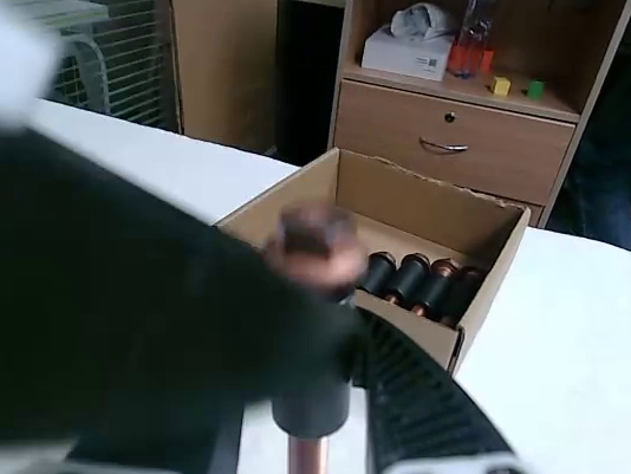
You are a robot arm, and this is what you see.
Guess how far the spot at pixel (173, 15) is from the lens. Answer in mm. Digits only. 1098
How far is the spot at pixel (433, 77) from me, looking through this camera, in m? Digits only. 1.175
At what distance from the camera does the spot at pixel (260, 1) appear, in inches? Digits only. 53.7
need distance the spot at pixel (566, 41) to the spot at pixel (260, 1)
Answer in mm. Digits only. 740
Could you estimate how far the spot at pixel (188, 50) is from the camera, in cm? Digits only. 116.7
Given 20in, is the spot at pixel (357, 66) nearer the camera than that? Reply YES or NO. NO
